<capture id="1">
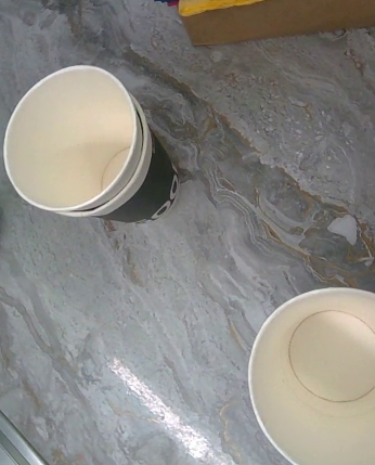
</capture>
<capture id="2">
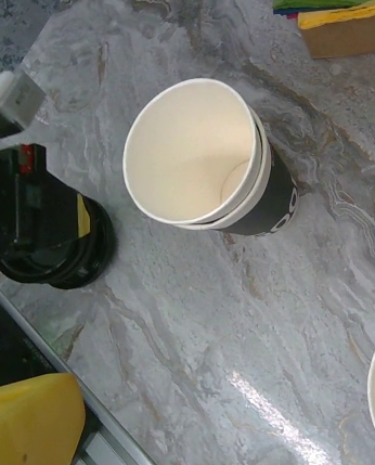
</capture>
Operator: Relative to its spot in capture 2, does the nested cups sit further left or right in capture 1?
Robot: left
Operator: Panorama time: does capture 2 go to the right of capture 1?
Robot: no
